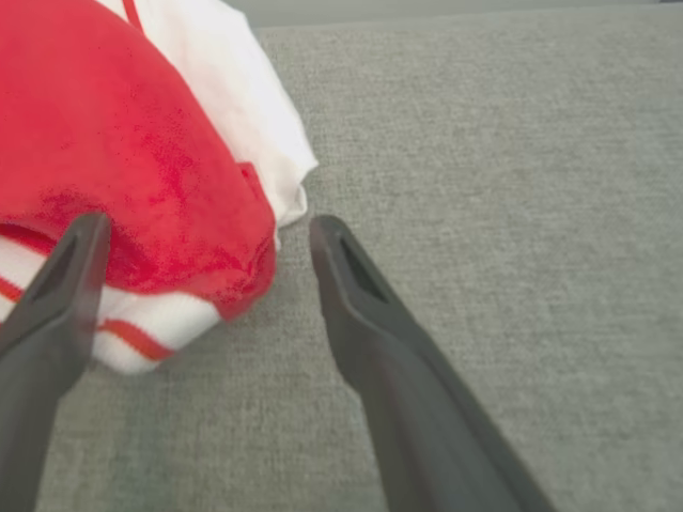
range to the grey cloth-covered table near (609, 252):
144 millimetres.
